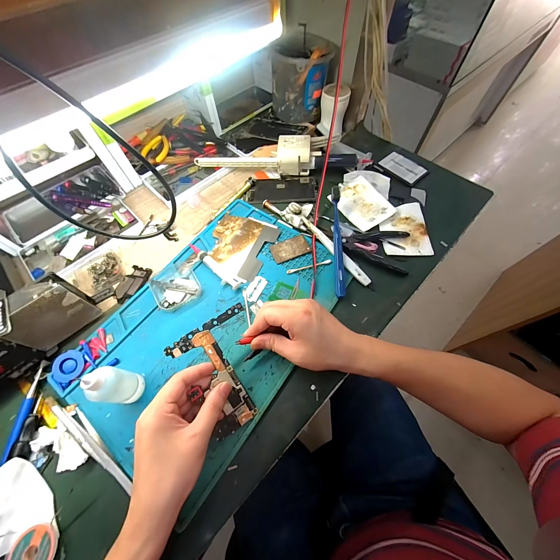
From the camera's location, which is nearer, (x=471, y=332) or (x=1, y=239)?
(x=1, y=239)

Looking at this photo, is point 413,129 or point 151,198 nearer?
point 151,198

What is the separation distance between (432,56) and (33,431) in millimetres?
1383

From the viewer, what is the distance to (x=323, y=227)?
42.6 cm

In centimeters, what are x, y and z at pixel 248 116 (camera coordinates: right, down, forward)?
(-7.2, -37.5, 56.9)

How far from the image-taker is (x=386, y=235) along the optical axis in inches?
16.20

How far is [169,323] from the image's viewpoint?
1.157 ft

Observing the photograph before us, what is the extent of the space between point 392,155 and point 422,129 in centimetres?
72.0

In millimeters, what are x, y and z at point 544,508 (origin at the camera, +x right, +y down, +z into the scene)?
(245, 211, 230)

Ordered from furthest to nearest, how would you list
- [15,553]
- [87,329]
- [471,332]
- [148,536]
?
[471,332] > [87,329] > [15,553] > [148,536]

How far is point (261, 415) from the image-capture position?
0.963 ft

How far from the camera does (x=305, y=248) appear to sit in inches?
15.85

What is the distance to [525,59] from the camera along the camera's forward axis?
1.454m

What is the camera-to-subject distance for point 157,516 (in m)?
0.201

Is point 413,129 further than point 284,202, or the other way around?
point 413,129

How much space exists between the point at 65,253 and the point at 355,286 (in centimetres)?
47.4

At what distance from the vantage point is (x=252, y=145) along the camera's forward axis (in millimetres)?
519

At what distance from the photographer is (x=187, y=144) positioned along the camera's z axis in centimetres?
48.4

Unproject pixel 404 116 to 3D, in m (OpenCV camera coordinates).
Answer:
(0.517, -0.681, 1.035)

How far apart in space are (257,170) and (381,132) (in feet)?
0.909

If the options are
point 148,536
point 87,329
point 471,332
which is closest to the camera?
point 148,536

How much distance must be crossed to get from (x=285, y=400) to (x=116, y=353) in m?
0.232

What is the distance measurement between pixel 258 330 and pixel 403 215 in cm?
32.0
